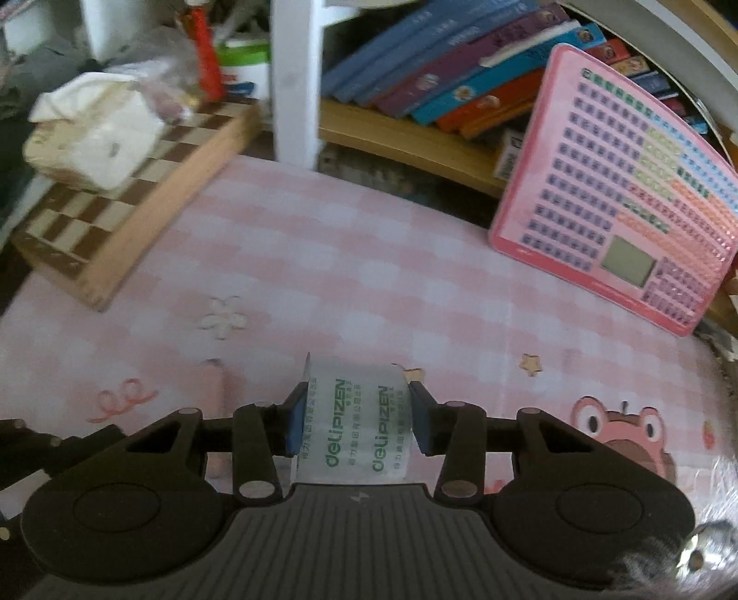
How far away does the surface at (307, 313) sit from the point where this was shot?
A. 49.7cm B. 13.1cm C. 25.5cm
C
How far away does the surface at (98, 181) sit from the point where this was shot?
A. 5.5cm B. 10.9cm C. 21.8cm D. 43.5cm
C
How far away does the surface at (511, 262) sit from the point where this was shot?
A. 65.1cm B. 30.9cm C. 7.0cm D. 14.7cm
B
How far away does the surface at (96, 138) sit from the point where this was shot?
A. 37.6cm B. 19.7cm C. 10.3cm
B
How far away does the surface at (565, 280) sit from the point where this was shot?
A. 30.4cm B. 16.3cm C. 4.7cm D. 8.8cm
A
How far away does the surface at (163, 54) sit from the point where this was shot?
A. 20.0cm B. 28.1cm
B
